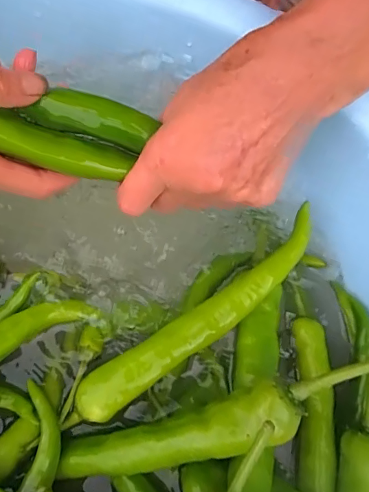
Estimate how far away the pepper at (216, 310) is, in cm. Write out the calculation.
Edge pixels: (75, 415), (311, 227)
True size ≈ 18.9 cm
Apparent size = √((311 - 75)² + (415 - 227)²) = 302 px
Focal length ≈ 420 px
Depth = focal length × true size / apparent size = 420 × 18.9 / 302 = 26.3 cm
